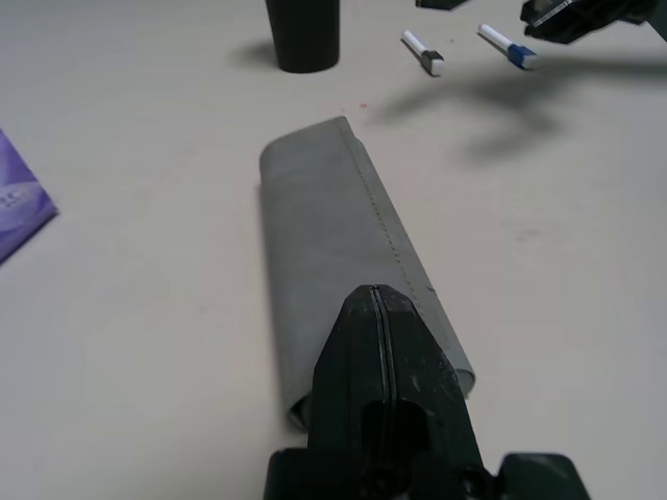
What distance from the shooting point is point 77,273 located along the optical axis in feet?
0.66

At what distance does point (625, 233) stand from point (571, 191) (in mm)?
38

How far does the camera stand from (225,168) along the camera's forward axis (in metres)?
0.26

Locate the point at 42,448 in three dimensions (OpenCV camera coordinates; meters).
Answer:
(-0.101, 0.067, 0.139)

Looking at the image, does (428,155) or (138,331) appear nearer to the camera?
(138,331)

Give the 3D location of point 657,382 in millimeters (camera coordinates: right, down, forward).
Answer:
(112, 45, 141)

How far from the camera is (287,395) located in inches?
4.60

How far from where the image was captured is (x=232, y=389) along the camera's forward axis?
150 mm

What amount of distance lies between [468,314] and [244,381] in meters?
0.09

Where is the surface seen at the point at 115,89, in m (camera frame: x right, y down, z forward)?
(-0.205, -0.155, 0.374)

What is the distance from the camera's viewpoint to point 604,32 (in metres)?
0.39

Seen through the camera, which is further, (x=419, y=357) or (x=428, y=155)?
(x=428, y=155)

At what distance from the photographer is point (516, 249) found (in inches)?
7.57

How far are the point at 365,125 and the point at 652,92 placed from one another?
0.21 m

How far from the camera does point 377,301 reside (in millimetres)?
105

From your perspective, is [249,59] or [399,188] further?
[249,59]

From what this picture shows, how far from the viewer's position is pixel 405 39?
1.331 feet

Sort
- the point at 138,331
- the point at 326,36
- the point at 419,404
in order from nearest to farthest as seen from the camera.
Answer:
the point at 419,404
the point at 138,331
the point at 326,36

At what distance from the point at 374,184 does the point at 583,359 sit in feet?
0.34

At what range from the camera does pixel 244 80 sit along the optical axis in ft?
1.20

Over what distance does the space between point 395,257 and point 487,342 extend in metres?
0.05

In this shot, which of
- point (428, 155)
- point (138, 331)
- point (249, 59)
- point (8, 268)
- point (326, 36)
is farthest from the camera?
point (249, 59)

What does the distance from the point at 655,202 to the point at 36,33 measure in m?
0.70
